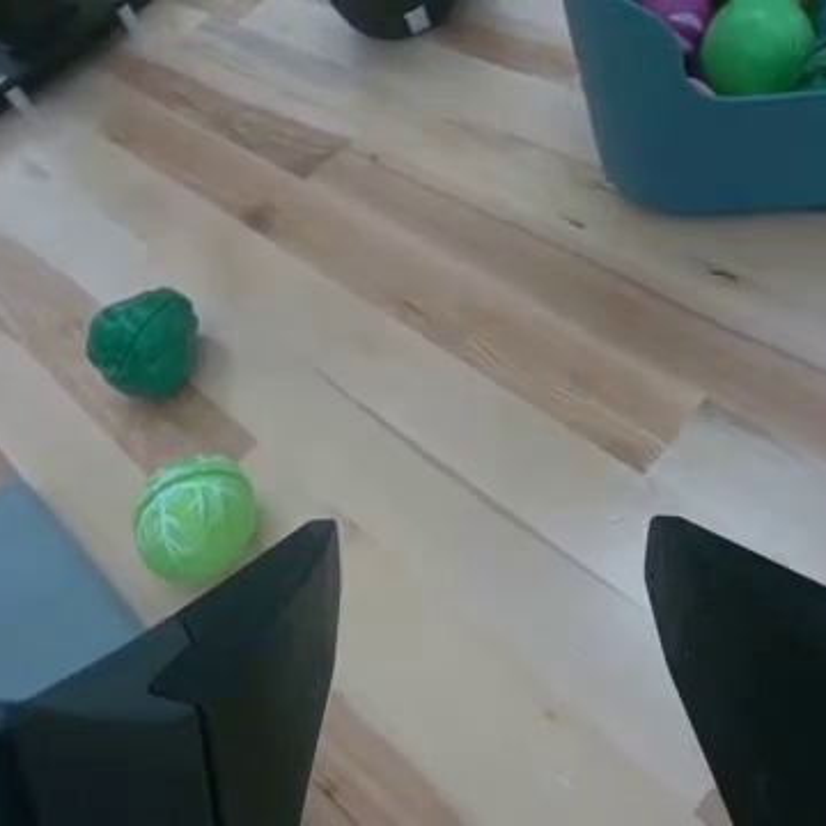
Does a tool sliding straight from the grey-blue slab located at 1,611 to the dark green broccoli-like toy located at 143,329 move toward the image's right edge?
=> Yes
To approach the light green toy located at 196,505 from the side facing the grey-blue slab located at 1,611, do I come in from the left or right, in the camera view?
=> Left
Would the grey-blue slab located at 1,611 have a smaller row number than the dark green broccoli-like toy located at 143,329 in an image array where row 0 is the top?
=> No
